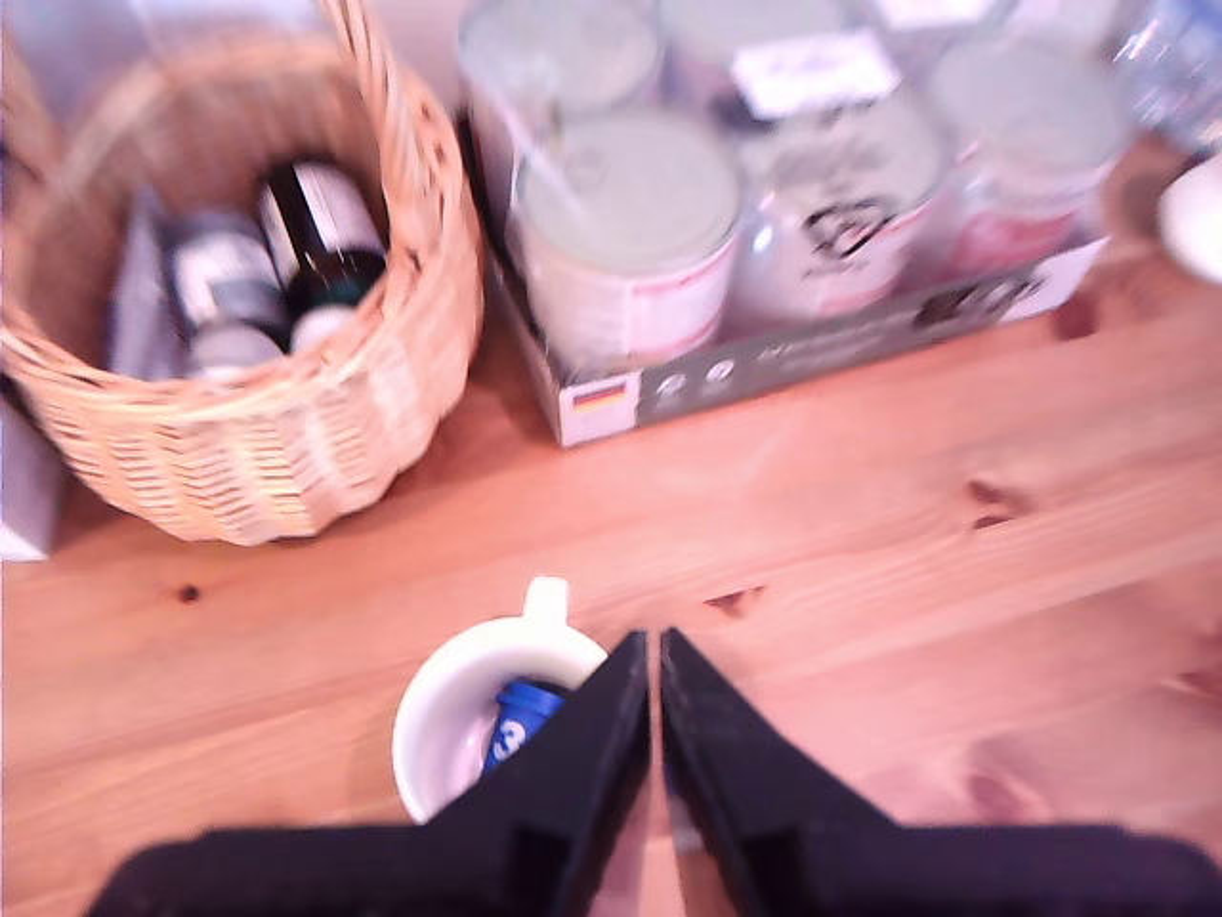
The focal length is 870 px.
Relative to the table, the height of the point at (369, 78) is 14 cm.
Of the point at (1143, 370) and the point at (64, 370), the point at (1143, 370) is lower.
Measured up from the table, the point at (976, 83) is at 12 cm.
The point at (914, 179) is 12 cm above the table.
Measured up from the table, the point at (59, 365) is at 13 cm.
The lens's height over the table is 38 cm.
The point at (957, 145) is 11 cm above the table.
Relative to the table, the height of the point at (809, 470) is 0 cm.
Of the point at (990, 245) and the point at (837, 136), the point at (837, 136) is higher.
